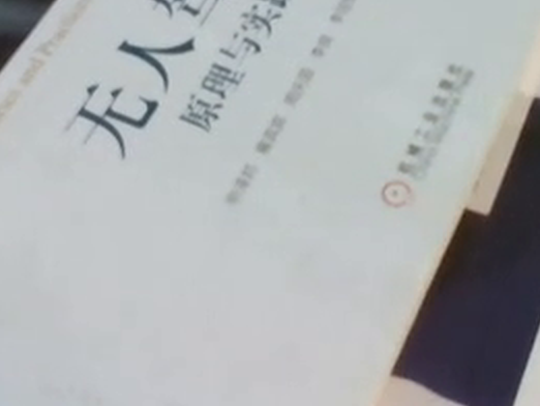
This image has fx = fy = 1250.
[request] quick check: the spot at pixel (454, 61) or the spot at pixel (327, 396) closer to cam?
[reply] the spot at pixel (327, 396)
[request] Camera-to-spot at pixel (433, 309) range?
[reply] around 269mm
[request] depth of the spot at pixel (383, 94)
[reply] around 282mm
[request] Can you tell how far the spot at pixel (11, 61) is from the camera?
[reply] around 286mm
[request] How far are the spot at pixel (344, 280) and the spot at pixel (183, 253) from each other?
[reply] around 33mm
